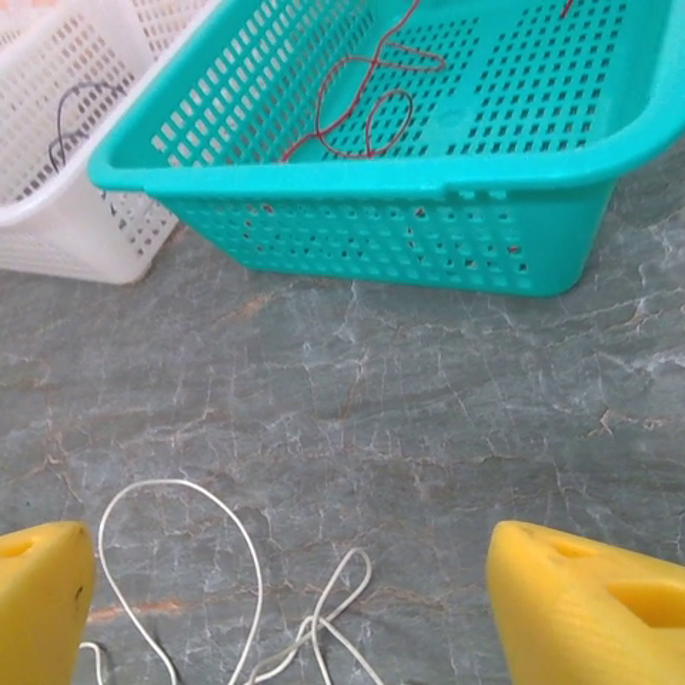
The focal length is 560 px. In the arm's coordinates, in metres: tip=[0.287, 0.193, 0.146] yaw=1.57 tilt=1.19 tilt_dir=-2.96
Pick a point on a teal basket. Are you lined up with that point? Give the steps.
Teal basket: at (547, 106)
Spot straight below the gripper: (448, 674)
Error right in the image ≈ 0.112 m
Error up in the image ≈ 0.283 m
Image right, in the arm's axes = (cos(yaw), sin(yaw)) = (cos(1.57), sin(1.57)) = (0.001, 1.000)
Image up, in the arm's axes = (-sin(yaw), cos(yaw)) = (-1.000, 0.001)
Move = error right × image right + error up × image up = 0.112 × (0.001, 1.000) + 0.283 × (-1.000, 0.001) = (-0.283, 0.112) m
New position = tip + move = (0.287, 0.193) + (-0.283, 0.112) = (0.004, 0.305) m
Length of the move = √((-0.283)² + 0.112²) = 0.304 m
Lined up (within 0.02 m)? 0.304 ≥ 0.02, so no
